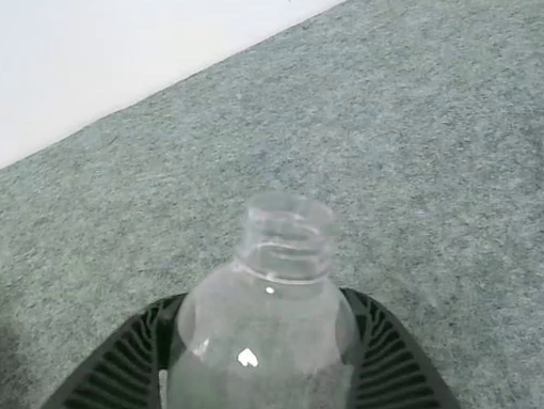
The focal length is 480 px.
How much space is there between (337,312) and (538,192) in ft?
0.559

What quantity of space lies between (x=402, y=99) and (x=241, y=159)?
0.107 metres

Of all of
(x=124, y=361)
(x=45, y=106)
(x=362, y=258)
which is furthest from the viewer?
(x=45, y=106)

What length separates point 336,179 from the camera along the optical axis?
0.274m

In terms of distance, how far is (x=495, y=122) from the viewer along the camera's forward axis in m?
0.278

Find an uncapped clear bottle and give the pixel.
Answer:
(285, 263)

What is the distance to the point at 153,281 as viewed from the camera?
25.4 centimetres

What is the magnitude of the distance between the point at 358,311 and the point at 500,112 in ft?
0.691

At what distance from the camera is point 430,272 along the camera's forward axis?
0.744 ft

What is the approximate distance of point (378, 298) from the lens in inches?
8.80

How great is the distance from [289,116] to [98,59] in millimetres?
143

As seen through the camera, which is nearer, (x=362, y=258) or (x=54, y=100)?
(x=362, y=258)

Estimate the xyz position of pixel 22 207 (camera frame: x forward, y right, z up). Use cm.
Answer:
(31.7, -16.6, -0.2)

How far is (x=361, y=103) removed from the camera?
1.021 ft

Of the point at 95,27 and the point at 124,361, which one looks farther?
the point at 95,27

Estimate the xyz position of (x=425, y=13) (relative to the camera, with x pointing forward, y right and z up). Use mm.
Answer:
(360, 112, 139)

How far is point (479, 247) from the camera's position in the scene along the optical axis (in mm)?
230

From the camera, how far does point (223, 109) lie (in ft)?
1.098
